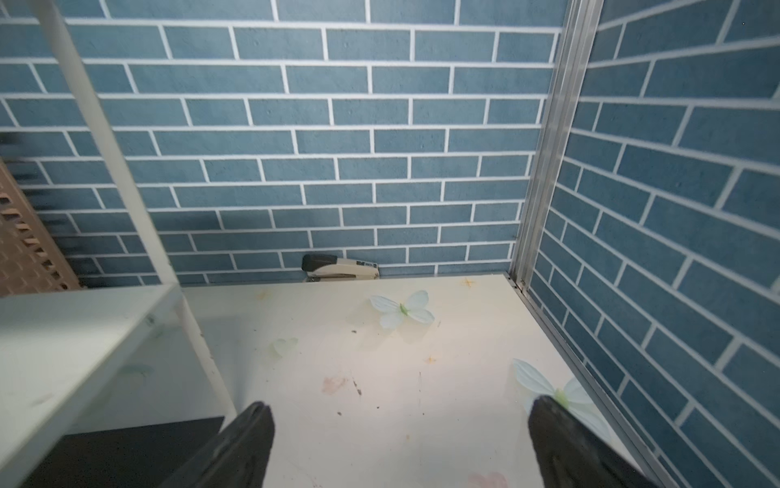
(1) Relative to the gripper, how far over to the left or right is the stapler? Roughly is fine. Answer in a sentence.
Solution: The lateral shift required before the jaws line up with the stapler is 103 mm left.
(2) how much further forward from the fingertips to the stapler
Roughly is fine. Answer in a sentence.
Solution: The along-axis distance from the fingertips to the stapler works out to 385 mm.
